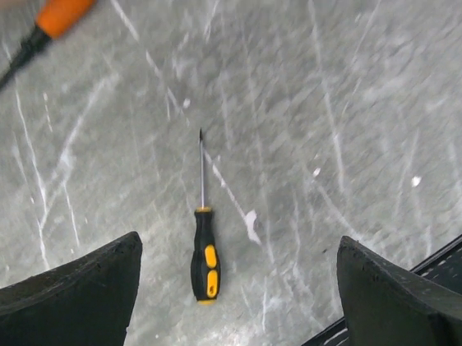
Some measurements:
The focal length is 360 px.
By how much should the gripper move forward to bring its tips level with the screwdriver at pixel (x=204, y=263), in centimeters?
7.0cm
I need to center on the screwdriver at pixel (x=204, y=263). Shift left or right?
Left
